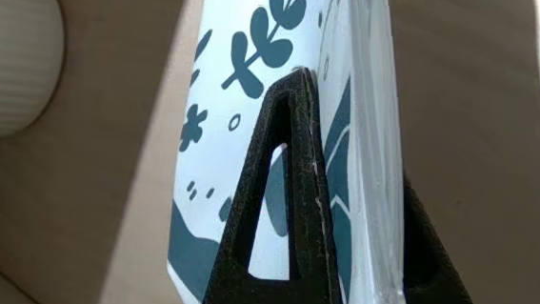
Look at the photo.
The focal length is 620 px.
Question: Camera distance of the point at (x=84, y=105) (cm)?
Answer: About 29.6 cm.

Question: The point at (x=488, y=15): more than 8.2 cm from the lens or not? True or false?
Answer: True.

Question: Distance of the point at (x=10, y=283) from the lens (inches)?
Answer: About 12.8 in.

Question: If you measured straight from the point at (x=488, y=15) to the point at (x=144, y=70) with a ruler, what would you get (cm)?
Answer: About 14.9 cm.

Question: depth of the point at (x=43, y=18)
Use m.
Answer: About 0.289 m.

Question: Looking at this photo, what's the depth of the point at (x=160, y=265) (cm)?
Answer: About 27.2 cm.

